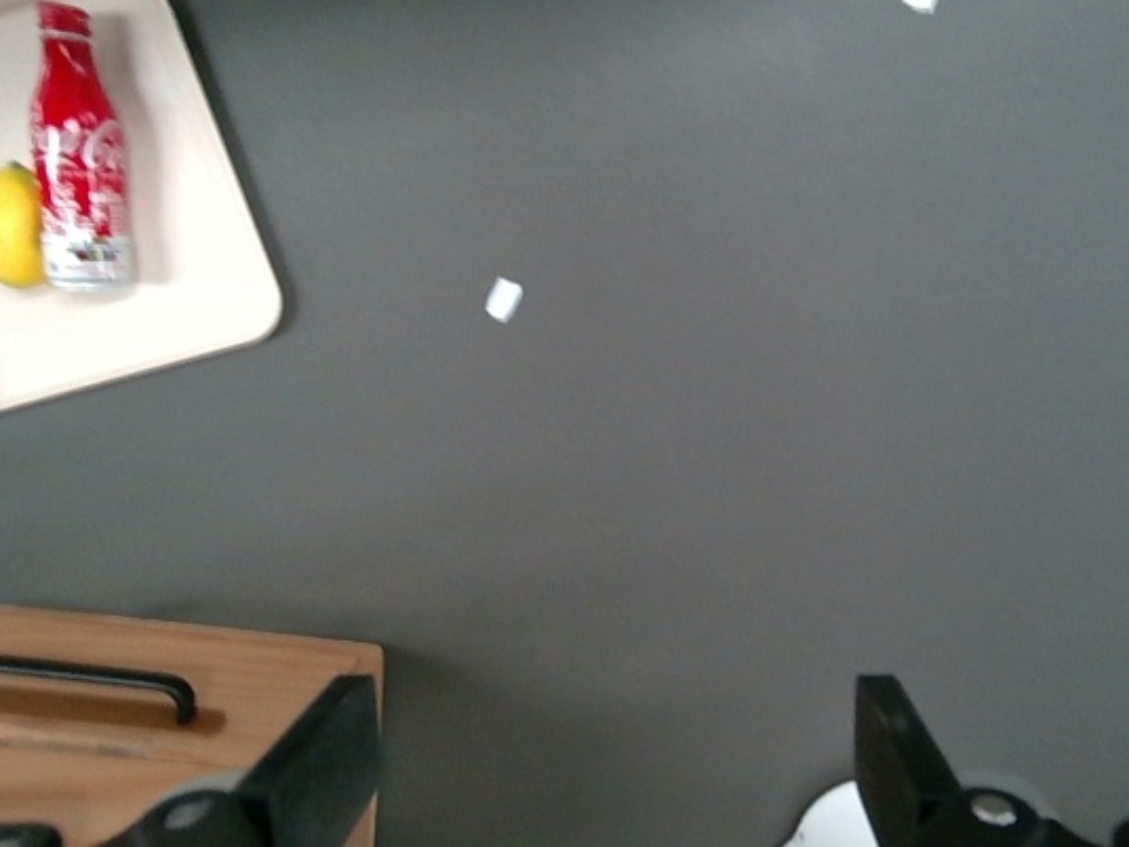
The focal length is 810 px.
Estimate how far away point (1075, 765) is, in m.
0.737
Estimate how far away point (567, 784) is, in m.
0.721
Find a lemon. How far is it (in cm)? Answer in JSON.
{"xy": [7, 220], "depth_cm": 55.6}
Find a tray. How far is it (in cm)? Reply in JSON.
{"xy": [196, 264], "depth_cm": 60.7}
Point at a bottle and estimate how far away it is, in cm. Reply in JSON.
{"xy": [74, 148], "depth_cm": 54.6}
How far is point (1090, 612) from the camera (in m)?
0.702
